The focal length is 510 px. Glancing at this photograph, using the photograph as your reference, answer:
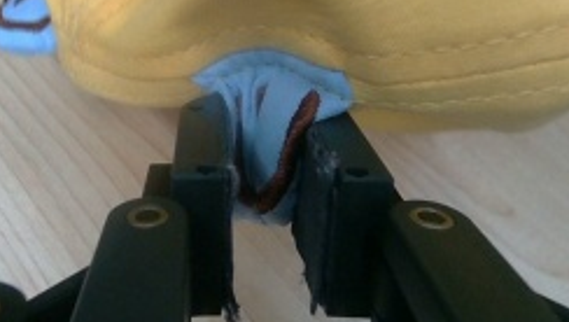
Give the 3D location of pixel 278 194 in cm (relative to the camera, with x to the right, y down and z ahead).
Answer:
(-0.1, 0.6, 9.7)

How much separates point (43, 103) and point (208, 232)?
16.1 cm

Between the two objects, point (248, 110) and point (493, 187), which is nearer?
point (248, 110)

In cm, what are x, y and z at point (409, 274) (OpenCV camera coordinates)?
(1.5, 1.4, 6.9)

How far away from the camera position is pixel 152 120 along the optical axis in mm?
214

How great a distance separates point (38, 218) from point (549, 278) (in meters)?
0.212

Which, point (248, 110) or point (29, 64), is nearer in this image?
point (248, 110)

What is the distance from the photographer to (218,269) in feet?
0.264

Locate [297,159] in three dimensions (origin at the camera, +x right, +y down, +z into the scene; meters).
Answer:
(0.002, 0.000, 0.095)

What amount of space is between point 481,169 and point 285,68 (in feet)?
0.571

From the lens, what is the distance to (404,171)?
233mm

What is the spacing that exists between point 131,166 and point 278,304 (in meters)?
0.081

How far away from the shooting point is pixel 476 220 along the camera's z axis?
0.768 ft

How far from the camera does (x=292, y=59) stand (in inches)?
3.57

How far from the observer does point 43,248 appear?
18.9 cm

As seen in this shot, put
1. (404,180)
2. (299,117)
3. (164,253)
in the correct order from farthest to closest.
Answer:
1. (404,180)
2. (299,117)
3. (164,253)

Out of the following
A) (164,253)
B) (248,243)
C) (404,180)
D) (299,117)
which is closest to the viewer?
(164,253)

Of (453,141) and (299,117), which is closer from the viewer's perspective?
(299,117)

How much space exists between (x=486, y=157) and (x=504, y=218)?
0.090 feet

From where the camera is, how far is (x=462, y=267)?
0.219ft

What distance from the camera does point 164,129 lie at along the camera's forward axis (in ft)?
0.702

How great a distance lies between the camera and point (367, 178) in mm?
78
